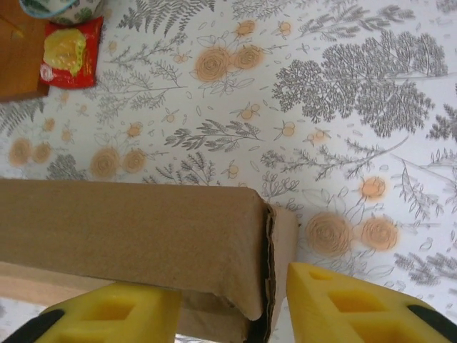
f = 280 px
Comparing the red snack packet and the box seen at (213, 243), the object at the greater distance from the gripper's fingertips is the red snack packet.
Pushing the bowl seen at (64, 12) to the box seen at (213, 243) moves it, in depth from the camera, closer
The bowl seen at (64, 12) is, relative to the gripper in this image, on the left.
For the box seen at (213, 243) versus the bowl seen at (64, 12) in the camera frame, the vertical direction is down.
